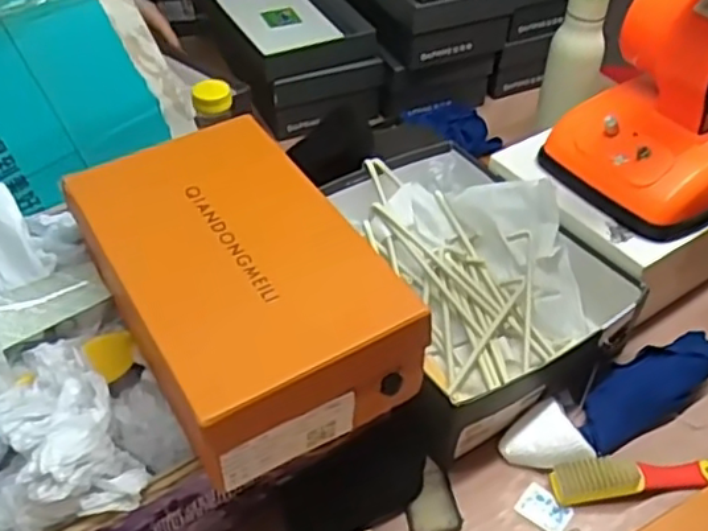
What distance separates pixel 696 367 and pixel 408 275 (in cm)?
30.1

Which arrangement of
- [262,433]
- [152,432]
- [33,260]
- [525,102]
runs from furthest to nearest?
[525,102]
[33,260]
[152,432]
[262,433]

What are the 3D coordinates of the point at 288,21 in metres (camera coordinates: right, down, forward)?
(-0.093, -0.348, 1.132)

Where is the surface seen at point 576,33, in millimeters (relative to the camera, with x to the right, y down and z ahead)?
(270, -282, 946)

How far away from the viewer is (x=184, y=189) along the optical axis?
64.3cm

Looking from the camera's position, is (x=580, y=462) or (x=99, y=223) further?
(x=580, y=462)

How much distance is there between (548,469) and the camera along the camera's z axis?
0.71 metres

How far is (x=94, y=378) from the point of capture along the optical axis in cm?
58.1

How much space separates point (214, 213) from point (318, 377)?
174 mm

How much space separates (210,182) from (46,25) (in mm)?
213

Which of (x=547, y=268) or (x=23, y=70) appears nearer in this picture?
(x=23, y=70)

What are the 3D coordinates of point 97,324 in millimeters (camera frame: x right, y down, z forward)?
(-219, 50, 685)

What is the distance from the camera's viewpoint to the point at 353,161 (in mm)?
893

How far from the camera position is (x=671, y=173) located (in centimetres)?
76.7

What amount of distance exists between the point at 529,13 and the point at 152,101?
1.846 ft

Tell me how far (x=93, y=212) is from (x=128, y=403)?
0.15 m

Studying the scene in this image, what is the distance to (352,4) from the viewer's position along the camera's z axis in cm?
111.3

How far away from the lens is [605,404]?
74.7 centimetres

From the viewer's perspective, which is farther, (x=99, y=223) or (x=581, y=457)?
(x=581, y=457)

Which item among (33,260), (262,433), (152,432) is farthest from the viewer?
(33,260)

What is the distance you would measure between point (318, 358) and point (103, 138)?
361 millimetres

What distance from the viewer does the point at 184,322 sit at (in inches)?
21.19

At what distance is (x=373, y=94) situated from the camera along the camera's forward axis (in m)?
1.10
